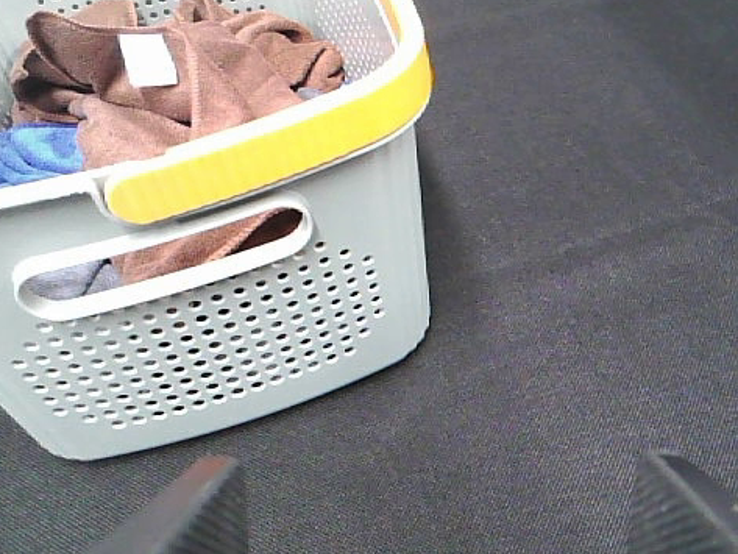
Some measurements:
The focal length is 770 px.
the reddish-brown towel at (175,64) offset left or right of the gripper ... 152 mm to the left
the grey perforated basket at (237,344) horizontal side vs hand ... Left
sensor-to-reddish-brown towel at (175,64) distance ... 470 mm
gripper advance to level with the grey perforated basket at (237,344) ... 243 mm
